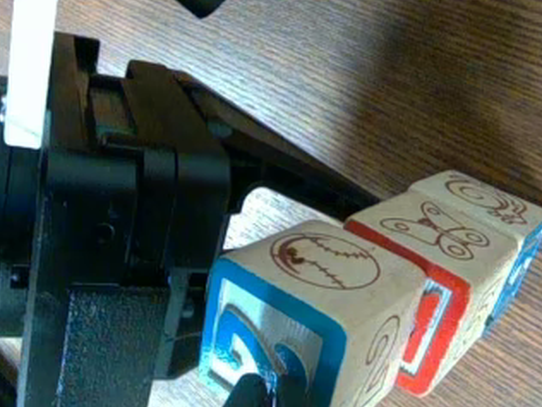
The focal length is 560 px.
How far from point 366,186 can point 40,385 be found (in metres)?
0.12

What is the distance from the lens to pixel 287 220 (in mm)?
205

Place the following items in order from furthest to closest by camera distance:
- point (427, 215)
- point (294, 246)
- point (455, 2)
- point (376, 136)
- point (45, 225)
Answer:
point (376, 136) → point (455, 2) → point (427, 215) → point (294, 246) → point (45, 225)

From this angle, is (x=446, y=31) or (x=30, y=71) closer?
(x=30, y=71)

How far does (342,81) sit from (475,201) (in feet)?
0.21

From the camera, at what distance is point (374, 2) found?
173 mm

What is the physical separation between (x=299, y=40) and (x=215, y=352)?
124mm

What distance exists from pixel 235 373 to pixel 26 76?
0.06m

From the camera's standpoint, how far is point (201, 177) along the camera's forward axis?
0.09m

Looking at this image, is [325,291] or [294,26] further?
[294,26]

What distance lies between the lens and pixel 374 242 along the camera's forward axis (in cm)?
11.8

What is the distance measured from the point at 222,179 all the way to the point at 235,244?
0.434ft

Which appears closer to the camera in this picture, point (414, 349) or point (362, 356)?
point (362, 356)

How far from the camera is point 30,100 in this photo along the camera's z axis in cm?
9.6

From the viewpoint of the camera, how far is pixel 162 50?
23.1 cm

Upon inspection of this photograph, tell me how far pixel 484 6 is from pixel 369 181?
0.204 feet

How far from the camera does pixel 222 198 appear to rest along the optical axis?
0.09m

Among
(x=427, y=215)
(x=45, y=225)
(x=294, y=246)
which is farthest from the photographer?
(x=427, y=215)

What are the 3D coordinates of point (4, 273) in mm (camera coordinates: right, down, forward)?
(-50, 13, 105)

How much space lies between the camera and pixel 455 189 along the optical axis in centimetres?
14.5

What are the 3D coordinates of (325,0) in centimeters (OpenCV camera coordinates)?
(1.8, -6.7, 18.3)

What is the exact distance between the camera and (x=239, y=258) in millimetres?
97

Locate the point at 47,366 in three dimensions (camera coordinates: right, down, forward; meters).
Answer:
(-0.036, 0.026, 0.088)
